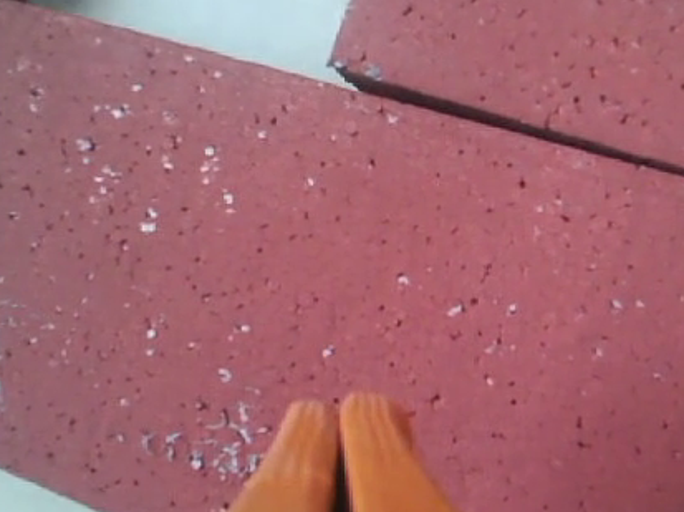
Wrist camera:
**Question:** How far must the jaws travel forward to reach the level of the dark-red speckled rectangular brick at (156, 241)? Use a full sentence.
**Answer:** The fingertips would draw even with the dark-red speckled rectangular brick at (156, 241) after a forward move of 91 millimetres.

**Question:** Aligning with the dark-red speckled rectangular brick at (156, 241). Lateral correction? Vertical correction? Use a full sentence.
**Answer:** Pointing the fingers straight at the dark-red speckled rectangular brick at (156, 241) calls for a shift of 46 millimetres left and 1 millimetre up.

